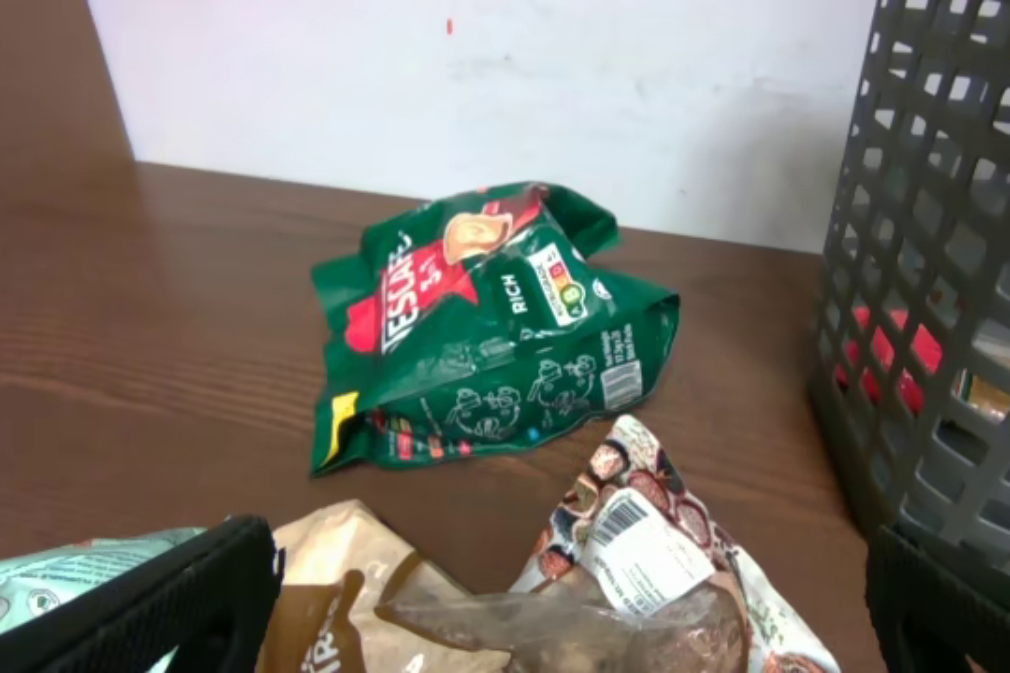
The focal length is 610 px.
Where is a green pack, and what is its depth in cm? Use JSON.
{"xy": [502, 343], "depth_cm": 30.5}
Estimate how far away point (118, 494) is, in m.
0.296
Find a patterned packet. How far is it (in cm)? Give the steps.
Pixel: (634, 552)
Endpoints: (564, 499), (812, 633)
Apparent size = √((812 − 564)² + (633 − 499)²) = 282 px
True size ≈ 10.9 cm
Depth = focal length × true size / apparent size = 610 × 10.9 / 282 = 23.6 cm
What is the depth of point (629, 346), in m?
0.334
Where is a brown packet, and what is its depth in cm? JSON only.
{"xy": [352, 563], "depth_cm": 22.8}
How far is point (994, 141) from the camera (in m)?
0.207
